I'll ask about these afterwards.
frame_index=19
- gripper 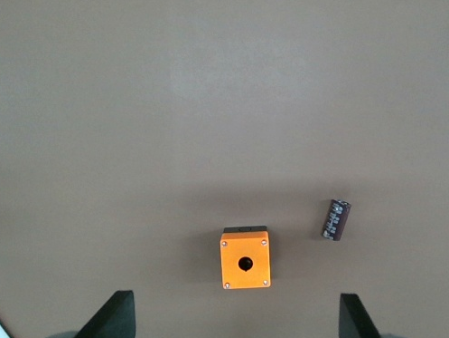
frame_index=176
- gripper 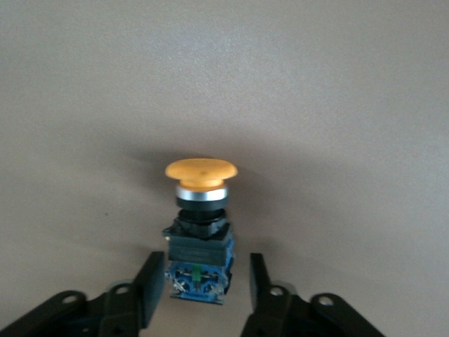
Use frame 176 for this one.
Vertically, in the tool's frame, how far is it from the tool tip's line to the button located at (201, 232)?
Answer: Moving 0.03 m up aligns it.
